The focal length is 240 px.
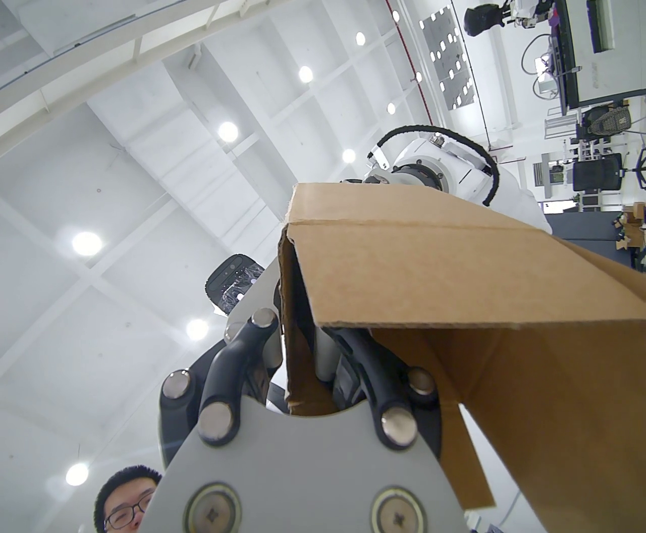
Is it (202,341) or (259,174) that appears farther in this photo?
(259,174)

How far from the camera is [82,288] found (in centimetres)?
254.0

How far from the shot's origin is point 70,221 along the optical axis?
8.208 feet

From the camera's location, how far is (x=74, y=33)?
213.8 centimetres

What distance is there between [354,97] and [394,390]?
5548 millimetres

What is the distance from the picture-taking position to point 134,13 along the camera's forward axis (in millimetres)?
2358

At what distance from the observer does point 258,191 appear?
3700 mm

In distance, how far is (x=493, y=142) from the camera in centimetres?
529.0

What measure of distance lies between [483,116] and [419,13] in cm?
247.4

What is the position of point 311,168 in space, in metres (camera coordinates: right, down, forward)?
(-0.070, -1.522, 4.093)

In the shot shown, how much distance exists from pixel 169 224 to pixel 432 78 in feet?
19.398

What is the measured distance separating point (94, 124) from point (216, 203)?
1561mm

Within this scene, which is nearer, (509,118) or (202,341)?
(202,341)

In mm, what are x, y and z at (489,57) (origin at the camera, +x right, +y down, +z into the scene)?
(3419, -3924, 4321)

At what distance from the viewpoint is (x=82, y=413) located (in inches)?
104.10

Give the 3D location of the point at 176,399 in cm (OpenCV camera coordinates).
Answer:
(-3.9, 4.0, 6.7)

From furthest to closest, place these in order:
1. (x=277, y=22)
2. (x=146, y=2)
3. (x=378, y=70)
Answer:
(x=378, y=70), (x=277, y=22), (x=146, y=2)

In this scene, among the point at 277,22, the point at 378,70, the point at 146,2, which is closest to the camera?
the point at 146,2

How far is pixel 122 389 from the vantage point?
2.846 m

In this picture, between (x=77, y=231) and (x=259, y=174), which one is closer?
(x=77, y=231)

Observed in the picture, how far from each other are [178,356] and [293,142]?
11.676ft

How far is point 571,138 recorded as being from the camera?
4.053 metres

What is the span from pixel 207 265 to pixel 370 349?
11.223 feet
